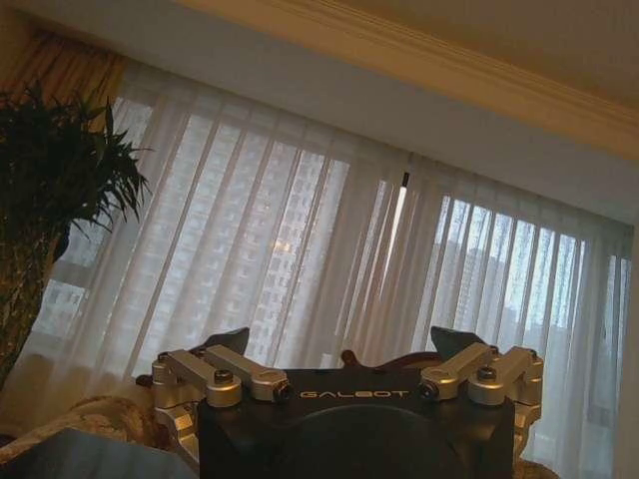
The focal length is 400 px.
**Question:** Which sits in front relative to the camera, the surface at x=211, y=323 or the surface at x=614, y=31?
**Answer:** surface at x=614, y=31

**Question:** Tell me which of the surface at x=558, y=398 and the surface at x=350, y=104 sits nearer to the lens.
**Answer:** surface at x=350, y=104

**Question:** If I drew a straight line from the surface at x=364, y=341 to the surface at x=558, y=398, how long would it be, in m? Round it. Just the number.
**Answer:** 1.4

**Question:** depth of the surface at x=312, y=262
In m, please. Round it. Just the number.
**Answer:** 2.5

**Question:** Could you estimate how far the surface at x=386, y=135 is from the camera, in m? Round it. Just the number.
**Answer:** 2.4

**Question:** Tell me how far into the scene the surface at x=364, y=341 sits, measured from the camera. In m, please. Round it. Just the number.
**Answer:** 2.5

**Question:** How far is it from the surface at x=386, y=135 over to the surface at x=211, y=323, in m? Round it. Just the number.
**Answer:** 1.6

